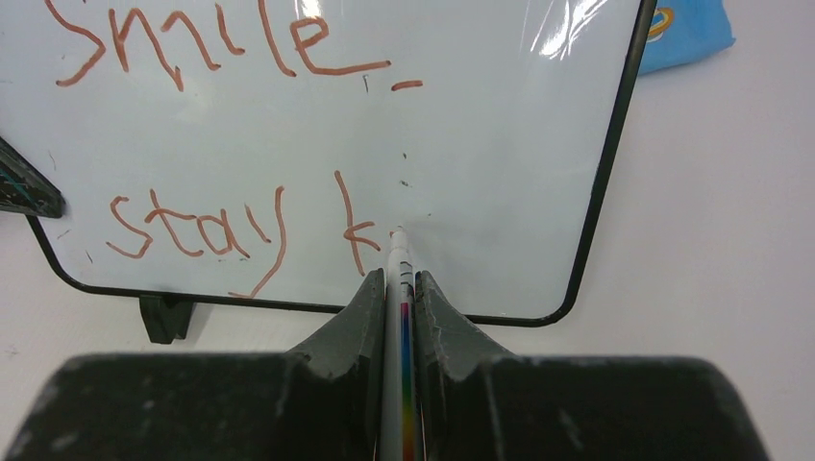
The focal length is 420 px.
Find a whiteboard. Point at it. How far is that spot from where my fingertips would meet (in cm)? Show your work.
Where the fingertips would meet: pixel (401, 278), depth ≈ 15.0 cm
Whiteboard: pixel (295, 112), depth ≈ 18.2 cm
Forward = object depth - fingertip depth = 18.2 - 15.0 = 3.2 cm
Right of the fingertips ≈ -4.7 cm
Down from the fingertips ≈ -6.9 cm
Total distance = √(forward² + right² + down²) = √(3.2² + (-4.7)² + (-6.9)²) = 8.9 cm
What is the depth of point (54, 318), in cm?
25.9
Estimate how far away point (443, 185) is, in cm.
19.4
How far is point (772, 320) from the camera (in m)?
0.266
